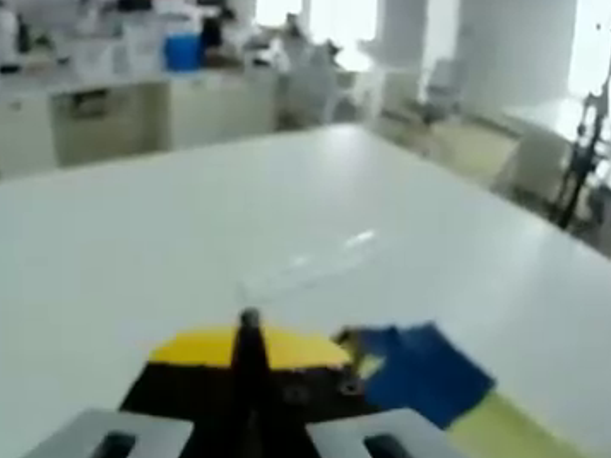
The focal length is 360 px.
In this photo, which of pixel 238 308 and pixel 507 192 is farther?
pixel 507 192

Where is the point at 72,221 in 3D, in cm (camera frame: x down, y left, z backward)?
(-0.1, 44.7, -60.6)

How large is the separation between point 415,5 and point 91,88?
371.9cm

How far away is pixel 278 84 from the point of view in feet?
8.154

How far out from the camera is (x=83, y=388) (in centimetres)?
33.9

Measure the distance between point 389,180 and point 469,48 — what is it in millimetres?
4540

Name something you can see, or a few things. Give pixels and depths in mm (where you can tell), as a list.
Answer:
- garment (435, 393): 400 mm
- thin clear strip (308, 267)
- table (26, 287): 439 mm

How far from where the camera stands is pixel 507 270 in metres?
0.626

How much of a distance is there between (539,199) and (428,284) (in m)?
2.476

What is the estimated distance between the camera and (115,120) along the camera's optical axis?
139.37 inches

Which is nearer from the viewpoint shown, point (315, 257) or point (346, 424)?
point (346, 424)

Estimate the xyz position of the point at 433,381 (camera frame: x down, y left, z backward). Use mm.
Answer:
(196, -167, -415)

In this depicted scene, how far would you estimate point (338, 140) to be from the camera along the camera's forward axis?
1.146 meters

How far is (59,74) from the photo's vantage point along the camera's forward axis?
1923mm

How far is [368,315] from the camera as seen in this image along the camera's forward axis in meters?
0.521

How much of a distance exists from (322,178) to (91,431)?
863 mm

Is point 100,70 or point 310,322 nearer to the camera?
point 310,322

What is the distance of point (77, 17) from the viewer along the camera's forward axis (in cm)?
428.7
